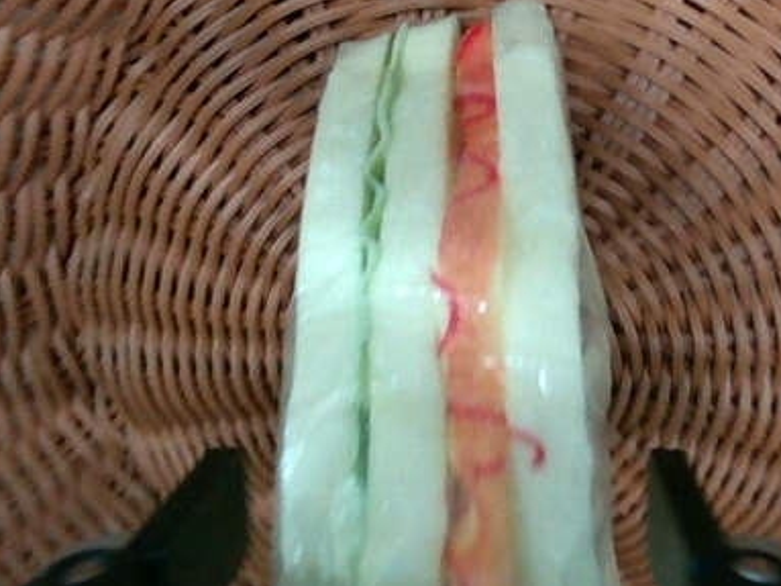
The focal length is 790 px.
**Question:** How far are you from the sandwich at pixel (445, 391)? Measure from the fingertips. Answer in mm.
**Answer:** Approx. 47 mm.

